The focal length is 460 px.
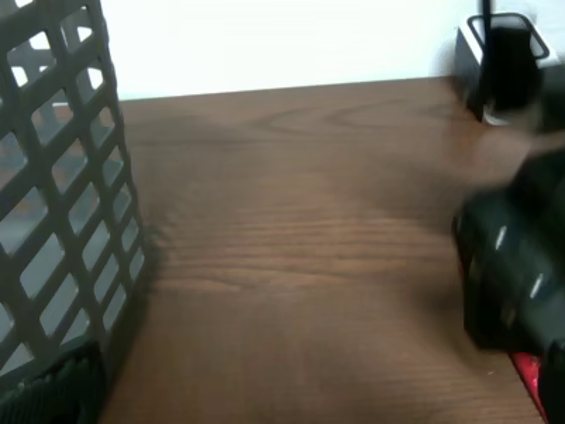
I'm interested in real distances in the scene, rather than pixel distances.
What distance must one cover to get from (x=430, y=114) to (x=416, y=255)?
233 mm

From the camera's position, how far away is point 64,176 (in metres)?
0.208

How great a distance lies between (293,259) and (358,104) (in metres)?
0.266

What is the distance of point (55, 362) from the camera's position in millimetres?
87

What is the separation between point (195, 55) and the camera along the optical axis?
56.8 cm

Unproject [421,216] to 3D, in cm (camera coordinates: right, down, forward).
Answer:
(11.6, 0.3, 37.3)

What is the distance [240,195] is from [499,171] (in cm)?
24.2

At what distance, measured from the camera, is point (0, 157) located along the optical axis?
171mm

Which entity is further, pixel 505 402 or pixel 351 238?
pixel 351 238

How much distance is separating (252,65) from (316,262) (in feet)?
1.081

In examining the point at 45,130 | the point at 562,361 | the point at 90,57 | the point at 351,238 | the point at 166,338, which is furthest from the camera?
the point at 351,238

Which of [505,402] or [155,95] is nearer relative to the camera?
[505,402]

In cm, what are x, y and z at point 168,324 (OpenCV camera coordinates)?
(-7.4, 7.4, 30.8)

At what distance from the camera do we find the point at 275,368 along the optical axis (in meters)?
0.276

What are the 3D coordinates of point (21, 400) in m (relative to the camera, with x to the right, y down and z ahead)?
(-0.042, 0.030, 0.077)

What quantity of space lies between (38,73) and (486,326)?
204 millimetres

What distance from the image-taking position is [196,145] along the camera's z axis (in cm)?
49.2

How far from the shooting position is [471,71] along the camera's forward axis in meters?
0.485

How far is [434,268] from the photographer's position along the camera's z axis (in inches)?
12.84

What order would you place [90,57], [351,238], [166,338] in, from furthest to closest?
[351,238], [166,338], [90,57]

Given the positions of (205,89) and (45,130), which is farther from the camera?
(205,89)

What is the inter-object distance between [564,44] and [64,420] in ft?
2.195

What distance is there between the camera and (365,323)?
0.295 m
